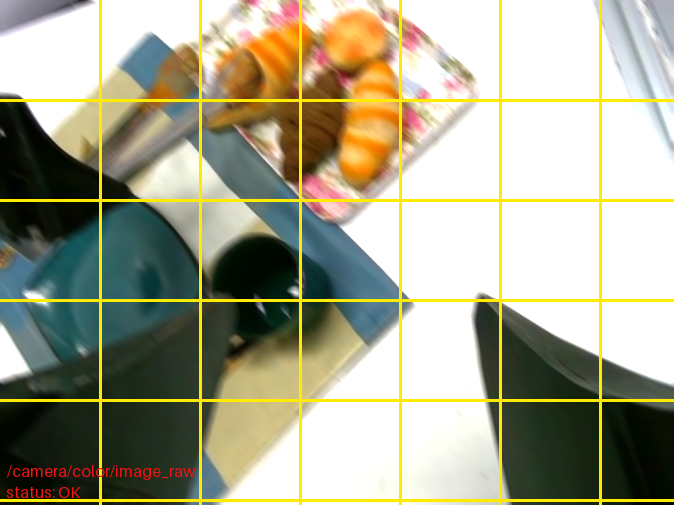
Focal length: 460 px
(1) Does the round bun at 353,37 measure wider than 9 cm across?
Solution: No
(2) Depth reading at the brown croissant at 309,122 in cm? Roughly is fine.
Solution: 45 cm
